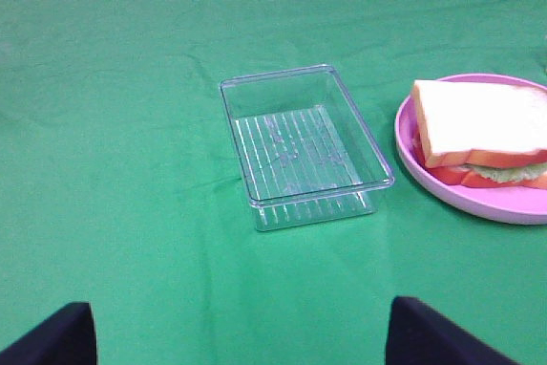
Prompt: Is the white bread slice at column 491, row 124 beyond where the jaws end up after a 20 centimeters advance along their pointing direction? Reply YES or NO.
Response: YES.

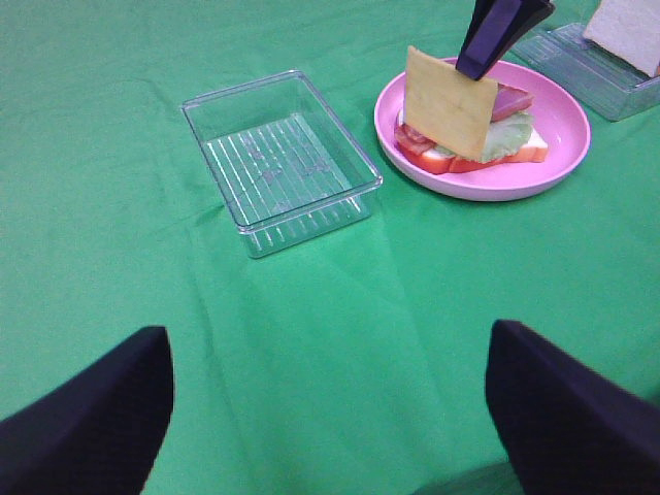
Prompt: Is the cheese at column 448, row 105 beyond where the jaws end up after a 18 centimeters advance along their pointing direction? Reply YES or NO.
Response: YES.

